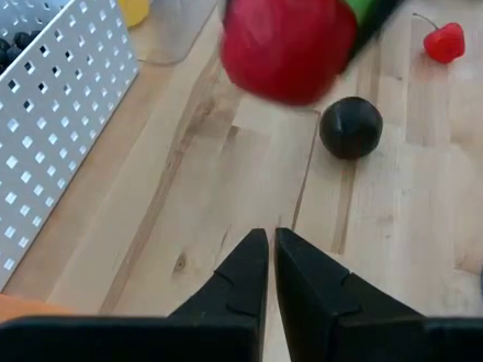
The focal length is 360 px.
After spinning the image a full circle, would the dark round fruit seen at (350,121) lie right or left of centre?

right

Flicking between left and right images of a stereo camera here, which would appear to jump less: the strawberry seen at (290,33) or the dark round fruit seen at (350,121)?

the dark round fruit

